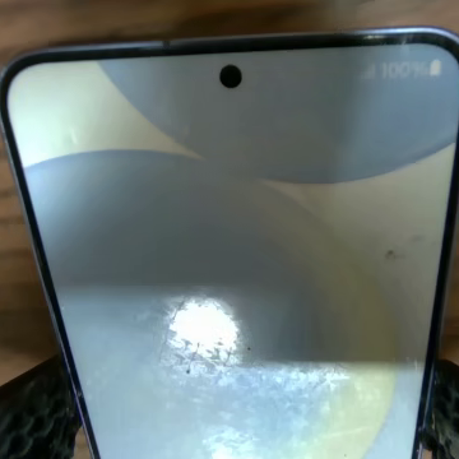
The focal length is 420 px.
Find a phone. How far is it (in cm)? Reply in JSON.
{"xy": [240, 165], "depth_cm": 6.8}
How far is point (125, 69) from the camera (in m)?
0.064
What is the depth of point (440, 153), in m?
0.068
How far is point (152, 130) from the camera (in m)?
0.066
